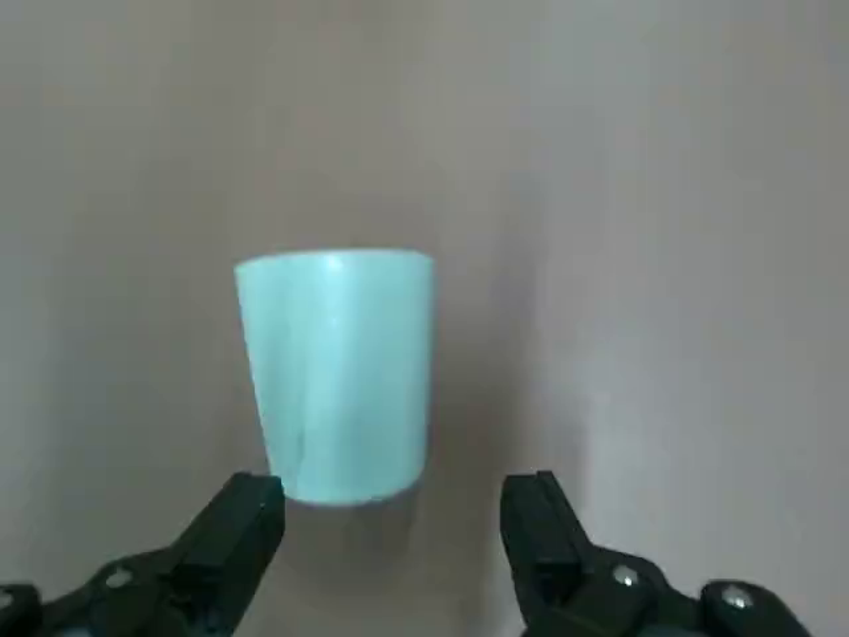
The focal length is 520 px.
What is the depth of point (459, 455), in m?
0.212
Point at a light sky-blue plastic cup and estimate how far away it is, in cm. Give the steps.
Location: (337, 321)
Opposite edges: (334, 251), (334, 504)
Span in pixels = 504 - 251 = 253 px
Physical span ≈ 8.3 cm
Depth = focal length · physical span / span in pixels = 520 · 8.3 / 253 = 17.1 cm
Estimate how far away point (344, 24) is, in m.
0.246
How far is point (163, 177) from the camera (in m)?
0.247
